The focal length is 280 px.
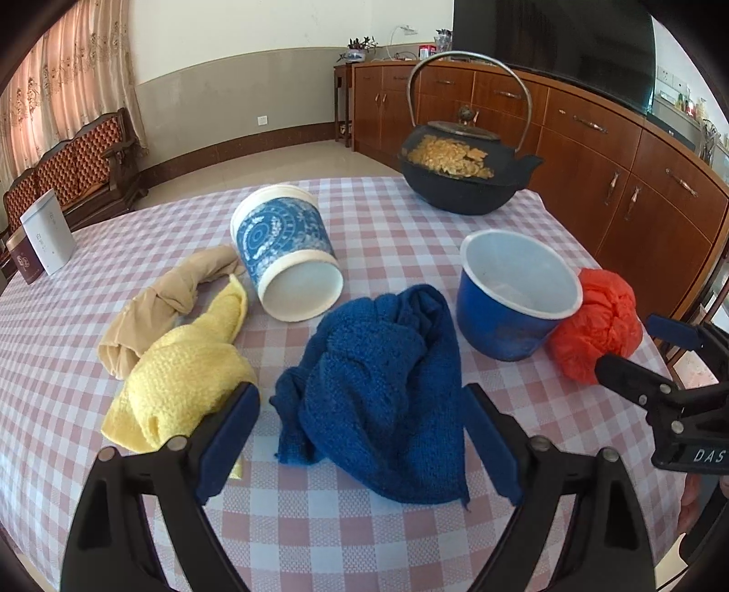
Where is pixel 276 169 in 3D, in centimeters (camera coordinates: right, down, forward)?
(-57.5, -101.5, 175.9)

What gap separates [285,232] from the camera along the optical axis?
0.16m

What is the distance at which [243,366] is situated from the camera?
0.362 ft

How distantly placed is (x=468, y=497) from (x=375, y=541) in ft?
0.16

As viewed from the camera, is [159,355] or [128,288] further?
[128,288]

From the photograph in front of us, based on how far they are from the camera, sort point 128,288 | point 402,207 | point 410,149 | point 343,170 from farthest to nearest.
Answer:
point 343,170, point 402,207, point 410,149, point 128,288

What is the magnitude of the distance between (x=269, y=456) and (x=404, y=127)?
1748 millimetres

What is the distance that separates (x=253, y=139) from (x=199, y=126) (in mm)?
514

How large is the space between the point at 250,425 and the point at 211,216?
0.29 meters

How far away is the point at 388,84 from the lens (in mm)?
1293

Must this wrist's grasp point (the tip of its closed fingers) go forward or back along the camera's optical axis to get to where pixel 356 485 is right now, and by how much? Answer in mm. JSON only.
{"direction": "back", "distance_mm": 18}

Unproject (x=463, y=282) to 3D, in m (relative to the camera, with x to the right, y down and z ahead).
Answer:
(0.063, -0.017, 0.155)

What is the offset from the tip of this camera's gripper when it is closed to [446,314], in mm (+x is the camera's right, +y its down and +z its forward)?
(49, -33, 15)

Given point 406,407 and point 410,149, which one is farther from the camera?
point 410,149

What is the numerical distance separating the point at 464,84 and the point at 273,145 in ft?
5.92

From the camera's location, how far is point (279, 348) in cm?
16.8

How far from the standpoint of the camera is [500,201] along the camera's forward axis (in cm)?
26.0

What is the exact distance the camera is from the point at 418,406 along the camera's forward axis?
12.6 cm

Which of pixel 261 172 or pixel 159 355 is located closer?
pixel 159 355

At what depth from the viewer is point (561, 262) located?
0.15 m

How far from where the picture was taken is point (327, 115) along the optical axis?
2.12 m

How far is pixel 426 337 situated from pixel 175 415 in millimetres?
123

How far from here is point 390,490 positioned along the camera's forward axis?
0.328 feet

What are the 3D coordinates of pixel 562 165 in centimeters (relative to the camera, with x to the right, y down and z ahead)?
(74.7, -52.5, 69.8)

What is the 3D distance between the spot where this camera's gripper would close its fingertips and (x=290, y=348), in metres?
0.06

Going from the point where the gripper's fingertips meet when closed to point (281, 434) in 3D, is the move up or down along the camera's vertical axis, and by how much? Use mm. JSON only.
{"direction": "down", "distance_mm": 19}

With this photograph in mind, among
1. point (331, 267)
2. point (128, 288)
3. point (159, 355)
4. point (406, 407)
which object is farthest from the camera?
point (128, 288)
